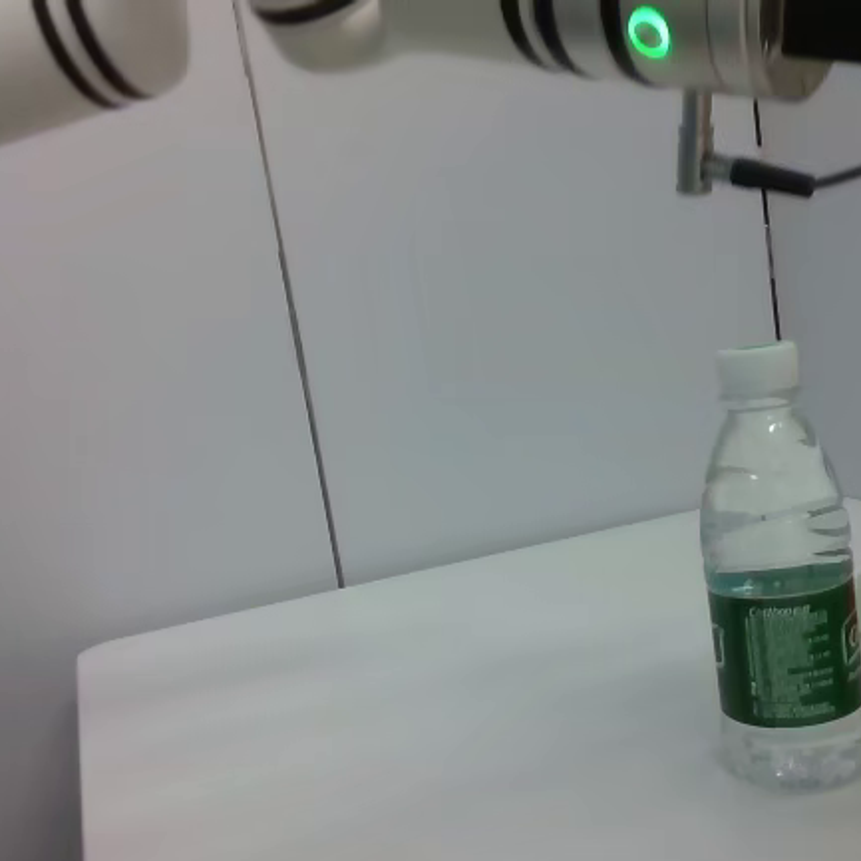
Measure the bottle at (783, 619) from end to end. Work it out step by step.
Real span ≈ 17.5 cm
Edge pixels: (759, 348), (798, 788)
Apparent span = √((798 - 759)² + (788 - 348)²) = 442 px
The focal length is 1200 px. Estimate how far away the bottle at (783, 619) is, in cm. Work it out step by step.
Distance from the camera = focal length · real span / apparent span = 1200 · 17.5 / 442 = 47.5 cm
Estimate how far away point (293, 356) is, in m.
0.89
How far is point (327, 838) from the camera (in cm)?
50.0
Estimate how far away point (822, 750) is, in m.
0.48
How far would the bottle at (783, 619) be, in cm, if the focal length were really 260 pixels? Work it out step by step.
Distance from the camera = focal length · real span / apparent span = 260 · 17.5 / 442 = 10.3 cm
